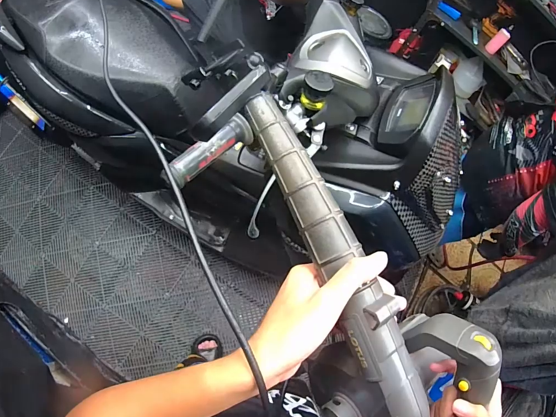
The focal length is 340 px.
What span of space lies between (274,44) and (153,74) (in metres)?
0.603

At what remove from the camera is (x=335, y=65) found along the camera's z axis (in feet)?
1.728

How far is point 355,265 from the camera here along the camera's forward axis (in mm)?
251

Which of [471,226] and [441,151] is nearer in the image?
[441,151]

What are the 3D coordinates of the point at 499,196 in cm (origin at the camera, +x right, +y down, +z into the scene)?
(65.2, -4.3, 84.1)

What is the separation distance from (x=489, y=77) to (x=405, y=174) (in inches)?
62.73

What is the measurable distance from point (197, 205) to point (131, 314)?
553 millimetres

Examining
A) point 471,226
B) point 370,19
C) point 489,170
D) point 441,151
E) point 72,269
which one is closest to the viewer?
point 441,151

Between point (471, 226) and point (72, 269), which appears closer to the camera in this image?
point (471, 226)

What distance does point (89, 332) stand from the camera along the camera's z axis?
1199 mm

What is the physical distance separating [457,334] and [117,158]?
3.246ft

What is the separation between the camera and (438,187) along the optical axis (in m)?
0.555

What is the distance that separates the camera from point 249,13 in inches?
51.52

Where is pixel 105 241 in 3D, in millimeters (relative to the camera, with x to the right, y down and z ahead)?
(-750, 139, 1344)

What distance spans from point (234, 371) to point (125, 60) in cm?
85.7

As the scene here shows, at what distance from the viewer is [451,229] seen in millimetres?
1044

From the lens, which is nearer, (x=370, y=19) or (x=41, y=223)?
(x=41, y=223)

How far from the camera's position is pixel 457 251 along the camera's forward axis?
1.750m

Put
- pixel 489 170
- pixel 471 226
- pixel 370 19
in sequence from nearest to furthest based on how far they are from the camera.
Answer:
pixel 489 170 < pixel 471 226 < pixel 370 19

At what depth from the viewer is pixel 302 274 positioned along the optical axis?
28.8cm

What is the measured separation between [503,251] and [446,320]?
0.798 m

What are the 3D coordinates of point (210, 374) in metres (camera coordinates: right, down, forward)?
(-0.053, 0.135, 0.248)

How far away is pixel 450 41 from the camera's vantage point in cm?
138.5
